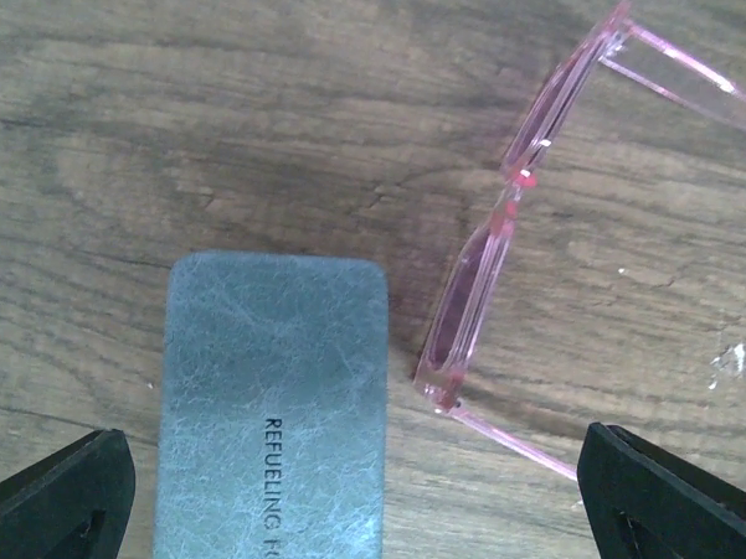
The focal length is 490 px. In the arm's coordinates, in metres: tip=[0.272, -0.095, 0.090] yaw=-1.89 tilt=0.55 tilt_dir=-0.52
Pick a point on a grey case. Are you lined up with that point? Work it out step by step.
Grey case: pixel (276, 383)
Where the gripper would land: (338, 415)
Gap right in the image ~ -0.018 m
Gap up in the image ~ 0.010 m
Image right, in the arm's axes = (cos(yaw), sin(yaw)) = (cos(-1.89), sin(-1.89)) = (-0.314, -0.949)
Image up, in the arm's axes = (-sin(yaw), cos(yaw)) = (0.949, -0.314)
Move = gap right * image right + gap up * image up = -0.018 * (-0.314, -0.949) + 0.010 * (0.949, -0.314) = (0.015, 0.014) m
Goal = tip + move = (0.272, -0.095) + (0.015, 0.014) = (0.287, -0.081) m
Distance to move = sqrt(0.015**2 + 0.014**2) = 0.021 m
Lined up (within 0.02 m)? 0.021 >= 0.02, so no
